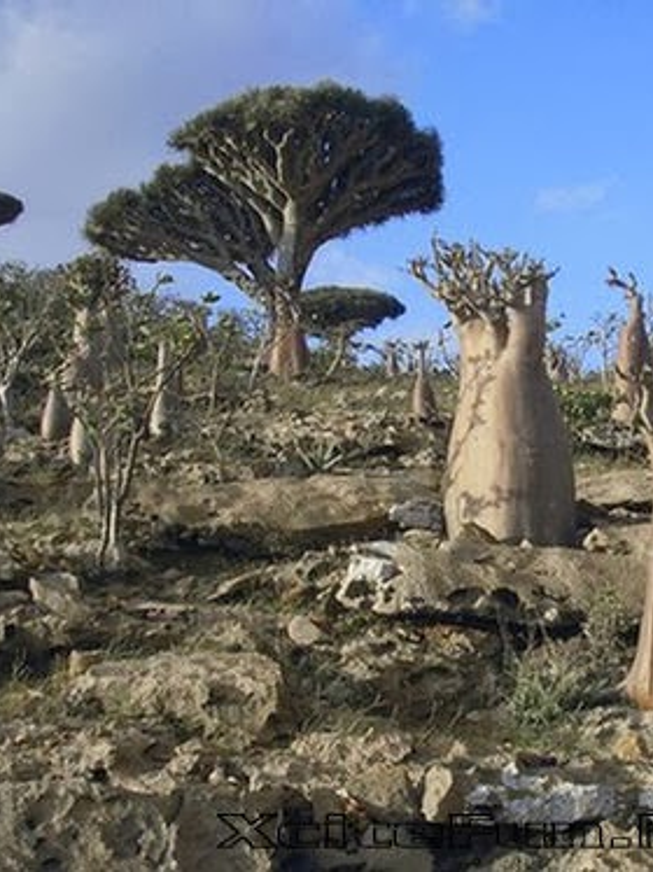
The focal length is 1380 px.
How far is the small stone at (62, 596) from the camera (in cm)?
654.3
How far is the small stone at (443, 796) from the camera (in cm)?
449.2
